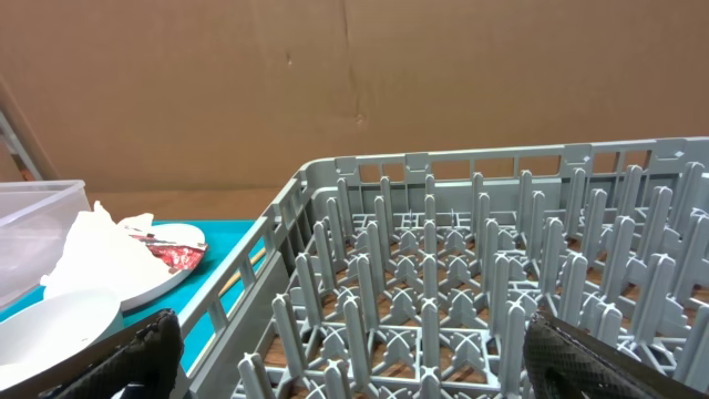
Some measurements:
Input: Tell me which of point (40, 364) and point (394, 131) sits nearer to the lens.
Output: point (40, 364)
Input: Find which of point (386, 365) and point (191, 185) lies farther from the camera.
Output: point (191, 185)
Input: What's the distance between point (386, 365) and point (191, 185)? I need it in m. No need to be exact. Number only.
Output: 0.61
Input: Tell me the distance from the viewpoint to point (67, 203). I need it in m. No need to be exact. Number only.
Output: 0.50
Input: how far away is point (67, 203) from point (646, 286)
I need it in m. No need to be exact. Number only.
Output: 0.66
Input: Point (688, 47): more than 0.2 m from the lens or not? Yes or no?
Output: Yes.
Input: Camera distance of point (646, 286)? I need it in m. No need to be exact. Number only.
Output: 0.26
